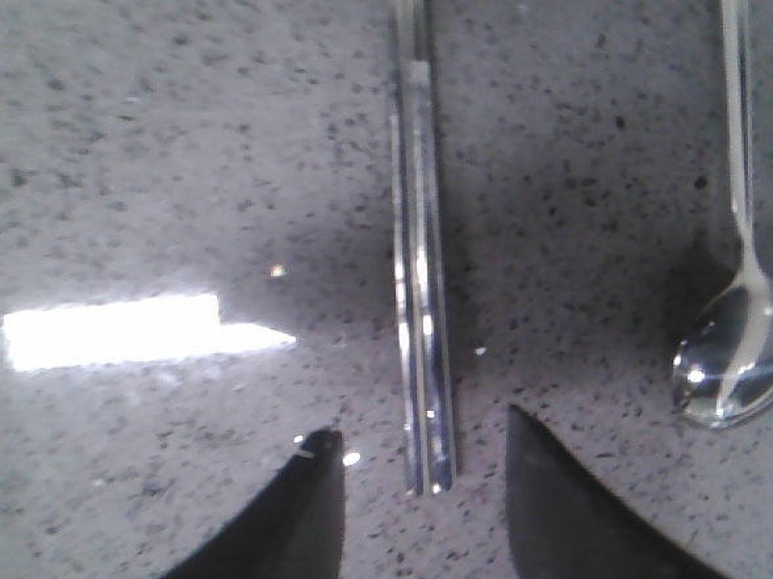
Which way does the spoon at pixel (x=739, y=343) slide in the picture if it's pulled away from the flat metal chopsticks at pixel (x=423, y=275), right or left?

Right

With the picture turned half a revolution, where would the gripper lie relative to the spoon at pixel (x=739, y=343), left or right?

Right

